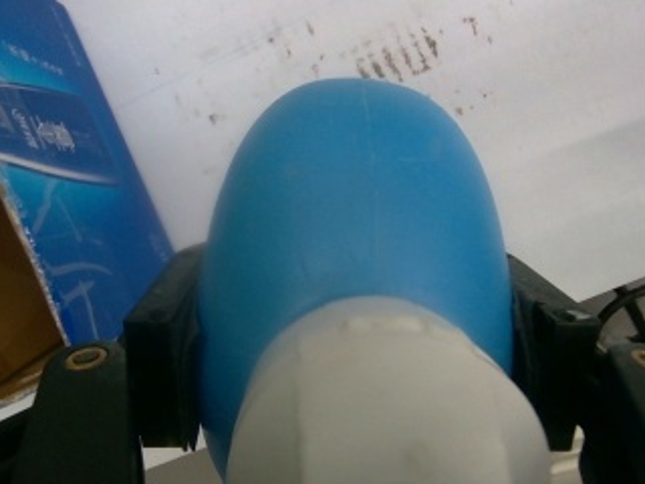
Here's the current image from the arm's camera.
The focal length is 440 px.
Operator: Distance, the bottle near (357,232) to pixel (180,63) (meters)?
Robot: Looks like 0.323 m.
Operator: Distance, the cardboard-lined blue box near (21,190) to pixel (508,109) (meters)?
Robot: Looks like 0.338 m.
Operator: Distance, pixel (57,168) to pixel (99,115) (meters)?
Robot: Looks like 0.096 m.
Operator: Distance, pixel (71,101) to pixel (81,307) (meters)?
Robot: Looks like 0.151 m.
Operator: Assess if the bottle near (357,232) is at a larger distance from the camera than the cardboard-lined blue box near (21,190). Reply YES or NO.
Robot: NO.
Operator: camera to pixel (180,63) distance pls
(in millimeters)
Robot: Roughly 341 mm from the viewpoint.
